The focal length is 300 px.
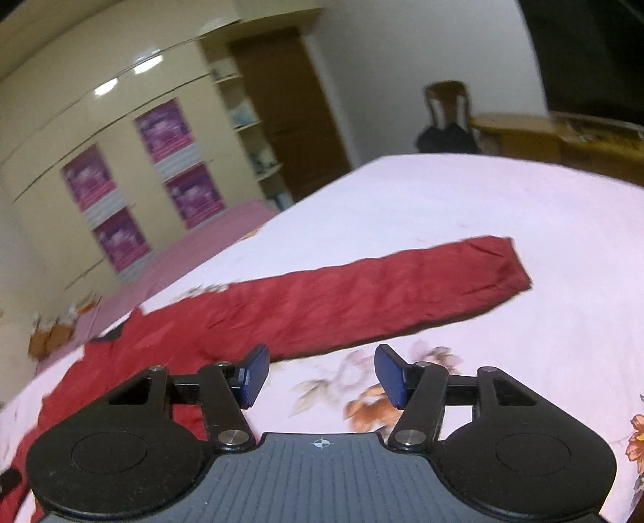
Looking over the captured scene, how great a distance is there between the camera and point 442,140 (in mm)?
1639

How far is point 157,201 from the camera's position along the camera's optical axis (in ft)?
6.688

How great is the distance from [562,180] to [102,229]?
8.581 feet

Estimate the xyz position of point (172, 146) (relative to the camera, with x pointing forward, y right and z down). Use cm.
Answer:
(193.9, -114.9, -101.2)

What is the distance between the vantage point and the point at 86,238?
1.833 meters

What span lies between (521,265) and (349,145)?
316.4 cm

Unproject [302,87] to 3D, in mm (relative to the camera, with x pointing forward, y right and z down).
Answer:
(2577, -213, -1918)

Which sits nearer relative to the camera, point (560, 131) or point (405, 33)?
point (560, 131)

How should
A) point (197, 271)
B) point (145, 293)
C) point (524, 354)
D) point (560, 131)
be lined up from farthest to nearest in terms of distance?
point (145, 293), point (560, 131), point (197, 271), point (524, 354)

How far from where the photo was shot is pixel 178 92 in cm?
178.3

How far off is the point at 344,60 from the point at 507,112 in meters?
1.674

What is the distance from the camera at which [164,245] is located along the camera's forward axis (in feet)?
7.107

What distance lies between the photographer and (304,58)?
8.047 ft

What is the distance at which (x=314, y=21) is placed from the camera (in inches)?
85.95

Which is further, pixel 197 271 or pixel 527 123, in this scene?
pixel 527 123

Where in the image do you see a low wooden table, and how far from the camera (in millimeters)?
[535,133], 955 millimeters

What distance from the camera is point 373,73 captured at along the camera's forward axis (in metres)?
2.156

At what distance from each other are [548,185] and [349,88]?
2.848 m
